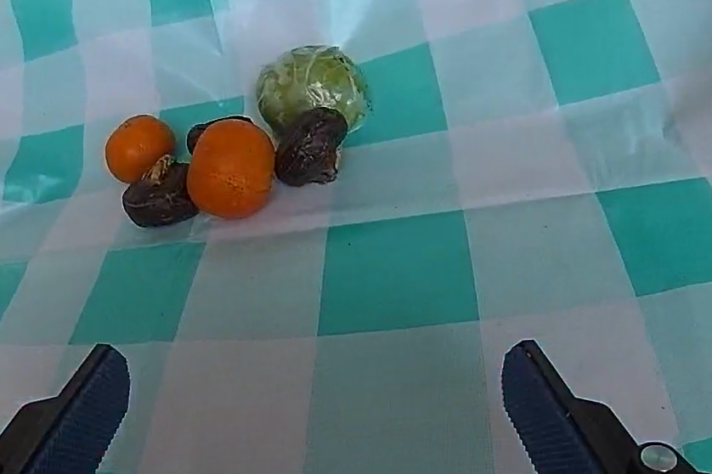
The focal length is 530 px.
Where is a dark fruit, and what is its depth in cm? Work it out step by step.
Pixel: (307, 156)
Edge pixels: (301, 186), (321, 107)
Size in pixels = √((321 - 301)² + (186 - 107)²) = 81 px
Physical size ≈ 3.8 cm
Depth = focal length · physical size / size in pixels = 530 · 3.8 / 81 = 24.9 cm
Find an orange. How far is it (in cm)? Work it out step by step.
Pixel: (236, 156)
Edge pixels: (224, 217), (239, 119)
Size in pixels = √((239 - 224)² + (217 - 119)²) = 99 px
Physical size ≈ 4.5 cm
Depth = focal length · physical size / size in pixels = 530 · 4.5 / 99 = 24.1 cm
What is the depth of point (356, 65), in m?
0.29
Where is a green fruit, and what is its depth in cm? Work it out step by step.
Pixel: (307, 79)
Edge pixels: (256, 93), (367, 86)
Size in pixels = √((367 - 256)² + (93 - 86)²) = 111 px
Physical size ≈ 5.7 cm
Depth = focal length · physical size / size in pixels = 530 · 5.7 / 111 = 27.2 cm
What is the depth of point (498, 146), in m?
0.23
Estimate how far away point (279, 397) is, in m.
0.17
